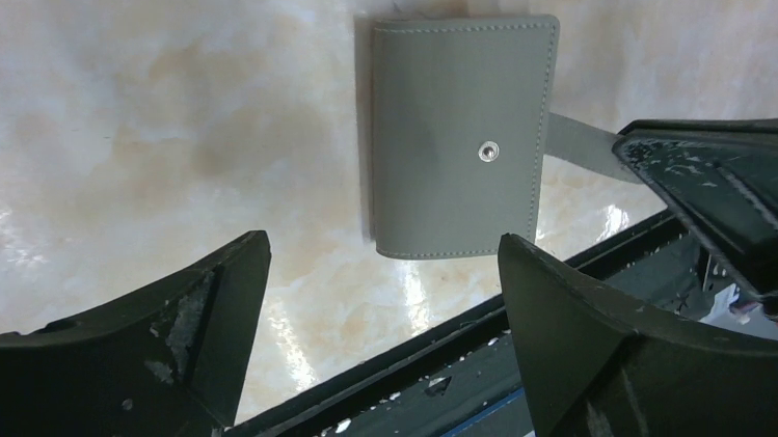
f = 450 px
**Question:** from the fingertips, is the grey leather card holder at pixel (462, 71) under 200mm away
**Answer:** yes

